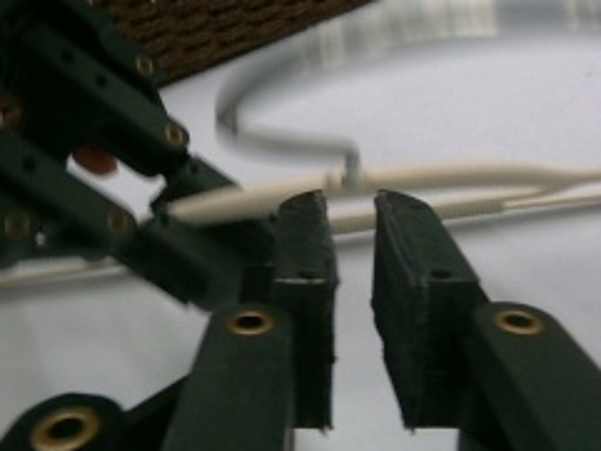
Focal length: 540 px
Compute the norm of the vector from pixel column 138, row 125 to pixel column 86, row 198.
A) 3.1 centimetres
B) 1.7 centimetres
A
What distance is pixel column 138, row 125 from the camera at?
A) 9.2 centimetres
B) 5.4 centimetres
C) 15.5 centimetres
C
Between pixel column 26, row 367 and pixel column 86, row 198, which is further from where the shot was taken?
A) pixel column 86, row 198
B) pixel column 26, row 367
B
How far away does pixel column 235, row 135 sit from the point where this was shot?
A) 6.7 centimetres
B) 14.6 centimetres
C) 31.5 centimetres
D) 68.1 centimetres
C
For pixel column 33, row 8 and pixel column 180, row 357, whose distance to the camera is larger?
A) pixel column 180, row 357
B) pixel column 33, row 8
A
